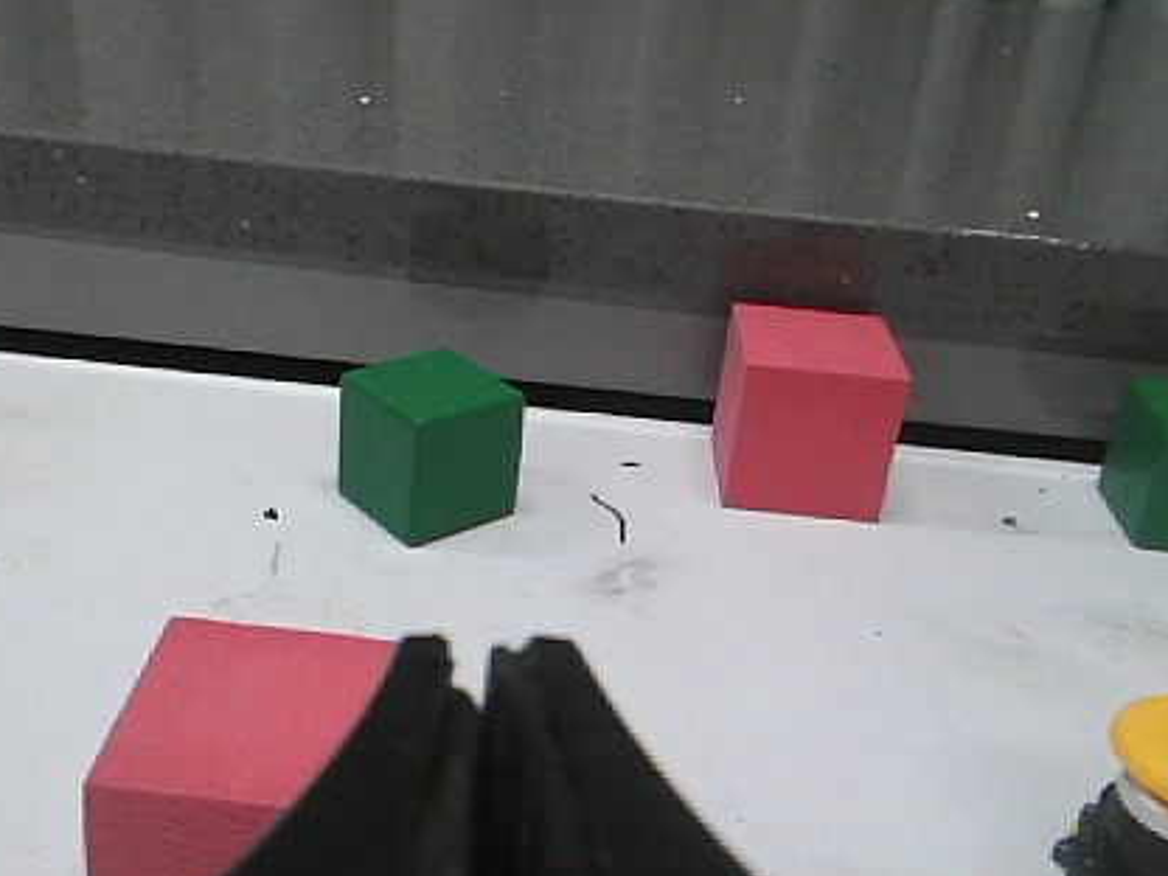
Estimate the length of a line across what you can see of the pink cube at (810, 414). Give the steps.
Physical span ≈ 7.8 cm
Opposite edges: (800, 511), (821, 313)
Span in pixels = sqrt((821 - 800)^2 + (511 - 313)^2) = 199 px
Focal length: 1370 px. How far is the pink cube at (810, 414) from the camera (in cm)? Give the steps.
Depth = focal length * physical span / span in pixels = 1370 * 7.8 / 199 = 53.7 cm
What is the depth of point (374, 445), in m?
0.475
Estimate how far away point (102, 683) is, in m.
0.399
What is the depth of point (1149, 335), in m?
0.552
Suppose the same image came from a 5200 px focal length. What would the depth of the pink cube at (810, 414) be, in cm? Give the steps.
Depth = focal length * physical span / span in pixels = 5200 * 7.8 / 199 = 203.8 cm
